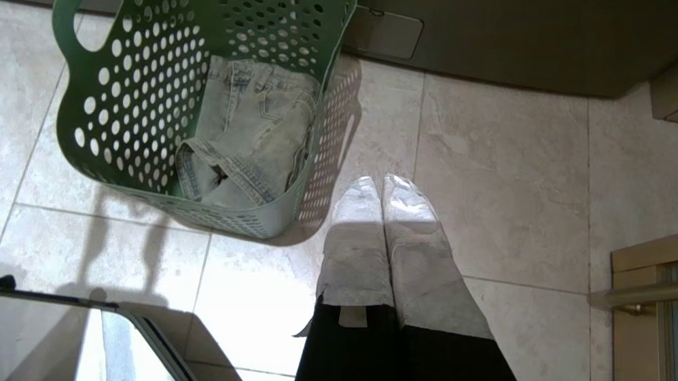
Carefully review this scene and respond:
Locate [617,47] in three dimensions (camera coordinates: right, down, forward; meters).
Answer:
(0.429, -0.221, 0.677)

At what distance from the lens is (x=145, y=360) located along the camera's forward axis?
43.0 centimetres

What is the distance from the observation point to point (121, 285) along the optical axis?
2.205 ft

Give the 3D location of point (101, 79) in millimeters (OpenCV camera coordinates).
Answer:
(-270, -126, 501)

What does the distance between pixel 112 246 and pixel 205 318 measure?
0.614ft

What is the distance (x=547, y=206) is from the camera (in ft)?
2.483

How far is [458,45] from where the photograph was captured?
724mm

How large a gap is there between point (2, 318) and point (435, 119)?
0.671 m

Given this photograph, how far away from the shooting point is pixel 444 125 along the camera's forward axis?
789 mm

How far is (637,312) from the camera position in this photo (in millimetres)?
655

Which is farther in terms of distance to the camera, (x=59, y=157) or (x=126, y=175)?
(x=59, y=157)

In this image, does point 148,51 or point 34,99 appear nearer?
point 148,51

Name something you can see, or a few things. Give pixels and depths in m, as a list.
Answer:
- denim (254, 138): 0.659 m

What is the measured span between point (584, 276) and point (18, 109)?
0.992 metres

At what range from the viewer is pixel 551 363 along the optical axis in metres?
0.684

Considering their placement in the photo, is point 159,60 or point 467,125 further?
point 467,125

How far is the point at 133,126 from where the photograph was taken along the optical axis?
1.868ft

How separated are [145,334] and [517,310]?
1.813 ft
